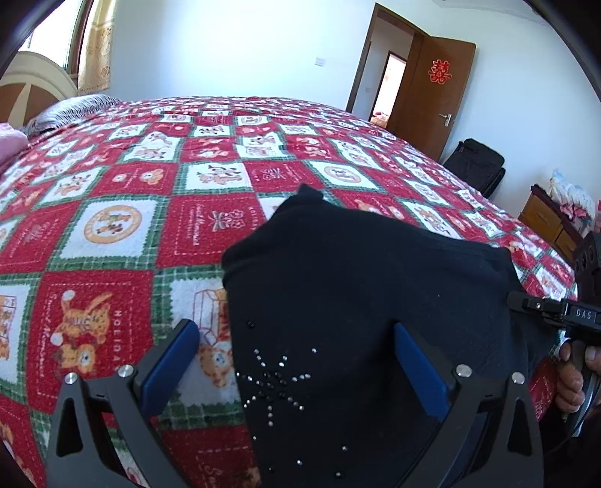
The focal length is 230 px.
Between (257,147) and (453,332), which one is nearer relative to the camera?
(453,332)

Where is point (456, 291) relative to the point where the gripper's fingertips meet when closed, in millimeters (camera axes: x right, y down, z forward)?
(115, -10, 0)

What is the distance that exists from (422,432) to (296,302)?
9.7 centimetres

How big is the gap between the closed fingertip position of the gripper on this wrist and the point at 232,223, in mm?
94

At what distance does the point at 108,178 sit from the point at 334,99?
8.293 ft

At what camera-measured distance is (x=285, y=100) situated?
1169mm

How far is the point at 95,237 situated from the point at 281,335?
0.155 metres

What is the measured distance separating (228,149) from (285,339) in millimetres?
315

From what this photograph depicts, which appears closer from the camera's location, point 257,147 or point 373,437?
point 373,437

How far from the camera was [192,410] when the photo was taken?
3.06 inches

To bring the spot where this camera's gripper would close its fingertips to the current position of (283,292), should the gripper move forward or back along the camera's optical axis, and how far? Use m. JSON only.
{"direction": "back", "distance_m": 0.019}

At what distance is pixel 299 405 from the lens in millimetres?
83

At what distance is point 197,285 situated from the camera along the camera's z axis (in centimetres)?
12.8

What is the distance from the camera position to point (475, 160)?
1.543 m

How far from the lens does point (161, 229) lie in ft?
0.510

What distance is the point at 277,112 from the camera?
67.7 cm

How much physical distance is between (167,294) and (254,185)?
6.30 inches

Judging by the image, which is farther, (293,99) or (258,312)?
(293,99)

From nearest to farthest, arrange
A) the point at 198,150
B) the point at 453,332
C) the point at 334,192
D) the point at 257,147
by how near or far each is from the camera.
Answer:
the point at 453,332, the point at 334,192, the point at 198,150, the point at 257,147

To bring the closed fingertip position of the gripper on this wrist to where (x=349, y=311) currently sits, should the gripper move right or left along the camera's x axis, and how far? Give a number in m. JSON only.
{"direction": "right", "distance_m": 0.028}

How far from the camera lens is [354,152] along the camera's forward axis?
16.77 inches

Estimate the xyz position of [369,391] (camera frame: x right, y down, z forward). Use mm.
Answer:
(35, 64, 91)

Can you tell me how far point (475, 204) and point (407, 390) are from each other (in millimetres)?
526

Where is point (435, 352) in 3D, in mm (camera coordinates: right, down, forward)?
(56, 38, 73)

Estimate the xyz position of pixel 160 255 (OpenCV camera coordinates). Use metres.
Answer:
(-0.090, -0.001, 0.136)

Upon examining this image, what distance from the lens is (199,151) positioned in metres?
0.299

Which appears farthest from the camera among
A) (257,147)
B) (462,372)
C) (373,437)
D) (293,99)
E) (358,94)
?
(358,94)
